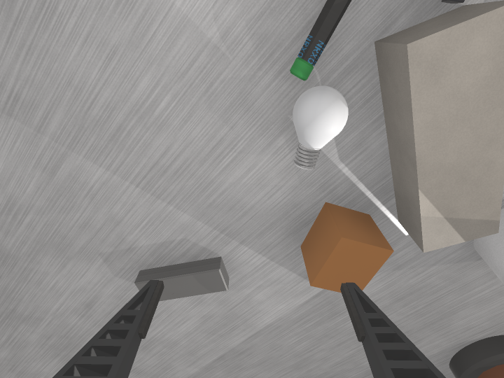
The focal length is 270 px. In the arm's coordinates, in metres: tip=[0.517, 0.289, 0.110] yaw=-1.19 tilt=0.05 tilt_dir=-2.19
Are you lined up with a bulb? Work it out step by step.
Bulb: pixel (317, 122)
Going straight down, the gripper lands at: (250, 208)
Offset right in the image ≈ 0.033 m
Offset up in the image ≈ 0.073 m
Image right, in the arm's axes = (cos(yaw), sin(yaw)) = (cos(-1.19), sin(-1.19)) = (0.372, -0.928)
Image up, in the arm's axes = (-sin(yaw), cos(yaw)) = (0.928, 0.372)
Move = offset right × image right + offset up × image up = 0.033 × (0.372, -0.928) + 0.073 × (0.928, 0.372) = (0.080, -0.003) m
Goal = tip + move = (0.517, 0.289) + (0.080, -0.003) = (0.597, 0.286) m
Distance to move = √(0.080² + (-0.003)²) = 0.080 m
Lined up (within 0.02 m)? 0.080 ≥ 0.02, so no
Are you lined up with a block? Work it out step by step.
Block: pixel (344, 248)
Going straight down, the gripper lands at: (250, 208)
Offset right in the image ≈ 0.058 m
Offset up in the image ≈ -0.004 m
Image right, in the arm's axes = (cos(yaw), sin(yaw)) = (cos(-1.19), sin(-1.19)) = (0.372, -0.928)
Image up, in the arm's axes = (-sin(yaw), cos(yaw)) = (0.928, 0.372)
Move = offset right × image right + offset up × image up = 0.058 × (0.372, -0.928) + (-0.004) × (0.928, 0.372) = (0.018, -0.055) m
Goal = tip + move = (0.517, 0.289) + (0.018, -0.055) = (0.535, 0.234) m
Distance to move = √(0.018² + (-0.055)²) = 0.058 m
Lined up (within 0.02 m)? 0.058 ≥ 0.02, so no
